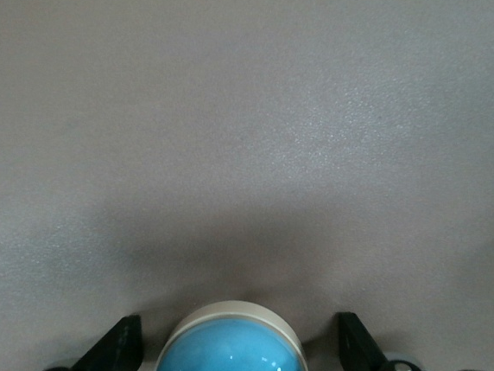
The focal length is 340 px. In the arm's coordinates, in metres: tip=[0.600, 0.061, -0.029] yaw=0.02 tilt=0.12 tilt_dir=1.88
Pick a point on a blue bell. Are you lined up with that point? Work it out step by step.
Blue bell: pixel (232, 360)
Going straight down, the gripper lands at: (239, 317)
Gap right in the image ≈ 0.002 m
Gap up in the image ≈ 0.003 m
Image right, in the arm's axes = (cos(yaw), sin(yaw)) = (cos(0.02), sin(0.02)) = (1.000, 0.020)
Image up, in the arm's axes = (-sin(yaw), cos(yaw)) = (-0.020, 1.000)
Move = gap right · image right + gap up · image up = 0.002 · (1.000, 0.020) + 0.003 · (-0.020, 1.000) = (0.002, 0.003) m
Target = tip + move = (0.600, 0.061) + (0.002, 0.003) = (0.602, 0.064) m
Length of the move = √(0.002² + 0.003²) = 0.004 m
Lined up (within 0.02 m)? 0.004 < 0.02, so yes
